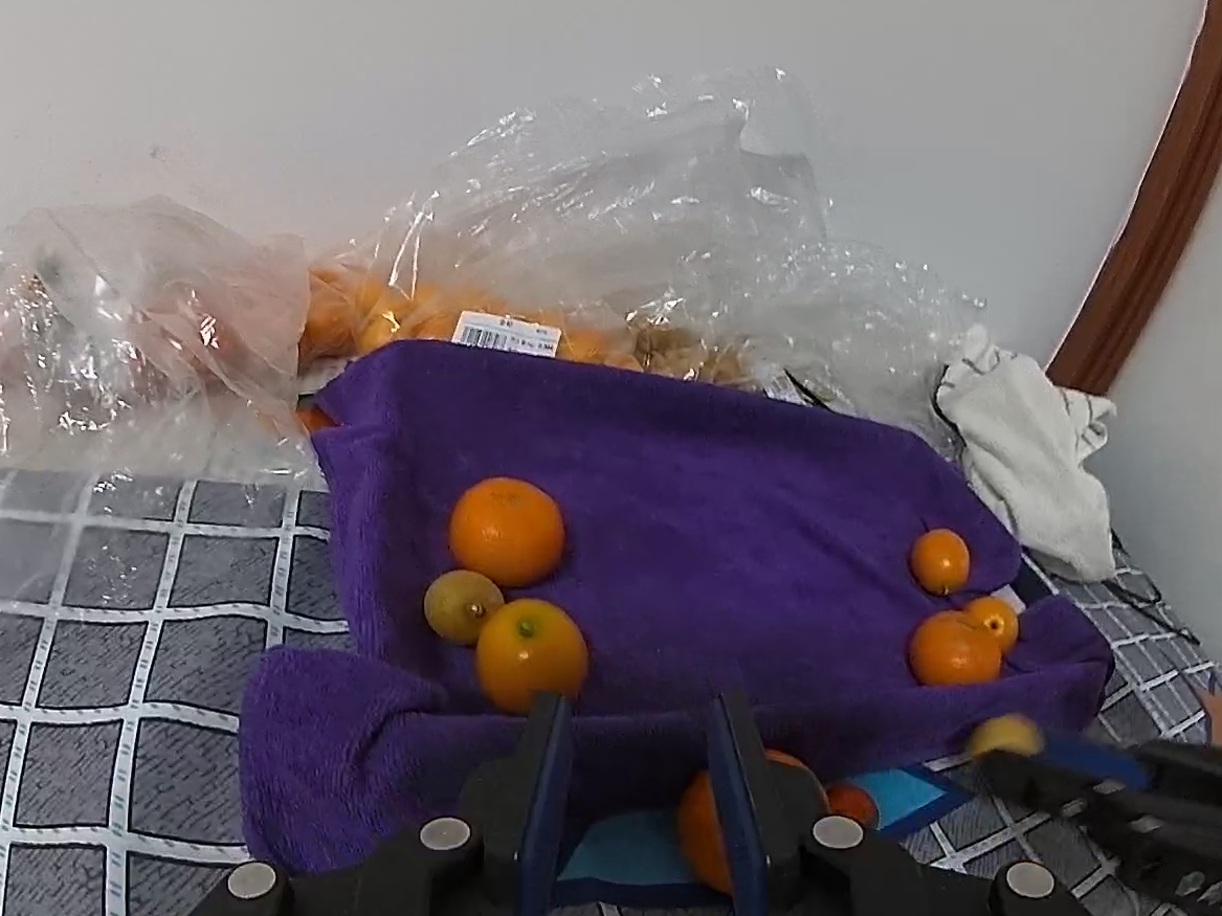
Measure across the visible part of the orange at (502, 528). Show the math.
Actual size ≈ 3.9 cm
Endpoints: (456, 506), (560, 556)
Size in the image = sqrt((560 - 456)^2 + (556 - 506)^2) = 115 px
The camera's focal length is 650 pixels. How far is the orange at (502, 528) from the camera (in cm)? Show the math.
Distance from the camera = focal length * actual size / size in the image = 650 * 3.9 / 115 = 22.0 cm
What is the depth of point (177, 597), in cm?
16.9
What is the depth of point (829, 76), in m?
0.355
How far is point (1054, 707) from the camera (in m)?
0.246
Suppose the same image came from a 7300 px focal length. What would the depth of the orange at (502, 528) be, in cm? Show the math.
Distance from the camera = focal length * actual size / size in the image = 7300 * 3.9 / 115 = 247.6 cm
